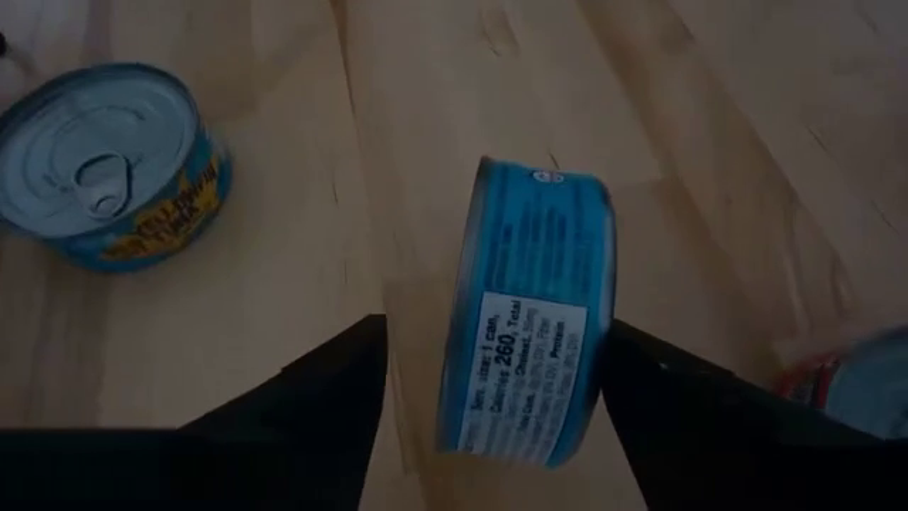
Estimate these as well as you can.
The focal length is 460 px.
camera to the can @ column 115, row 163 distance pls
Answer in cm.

17.4 cm.

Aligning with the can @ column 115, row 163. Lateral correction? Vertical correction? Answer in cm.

Left: 14.1 cm, up: 3.1 cm.

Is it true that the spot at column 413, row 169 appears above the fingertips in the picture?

Yes.

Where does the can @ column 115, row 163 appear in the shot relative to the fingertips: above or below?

Above.

